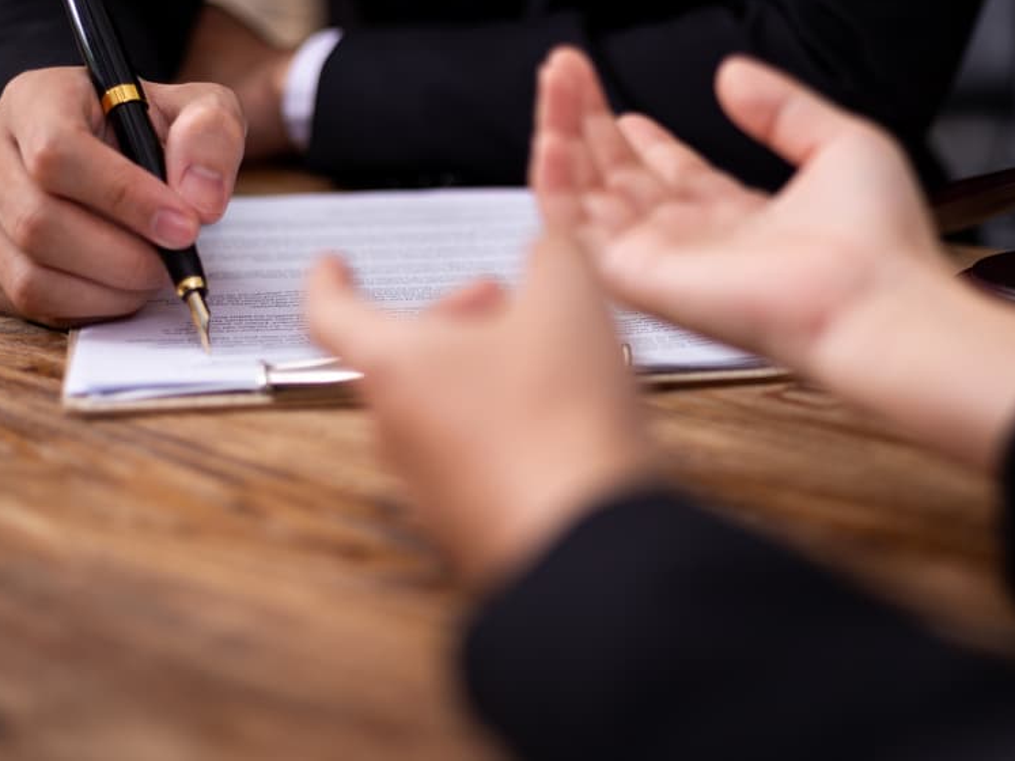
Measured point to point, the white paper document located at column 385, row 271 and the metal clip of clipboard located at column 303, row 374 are 4.3 inches apart.
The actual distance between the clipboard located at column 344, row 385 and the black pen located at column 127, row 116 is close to 5.1 inches.
